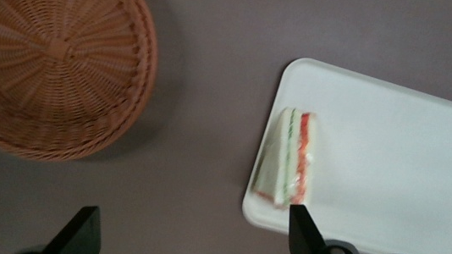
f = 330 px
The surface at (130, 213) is 0.0 centimetres above the work surface.
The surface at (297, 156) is 3.5 centimetres above the work surface.
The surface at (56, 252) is 38.2 centimetres above the work surface.
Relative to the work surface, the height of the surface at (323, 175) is 0.0 centimetres.
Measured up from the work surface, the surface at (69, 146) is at 4.6 centimetres.
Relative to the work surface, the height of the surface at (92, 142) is 5.2 centimetres.
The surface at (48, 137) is 2.4 centimetres above the work surface.
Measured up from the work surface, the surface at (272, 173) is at 3.4 centimetres.
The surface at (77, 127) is 1.5 centimetres above the work surface.
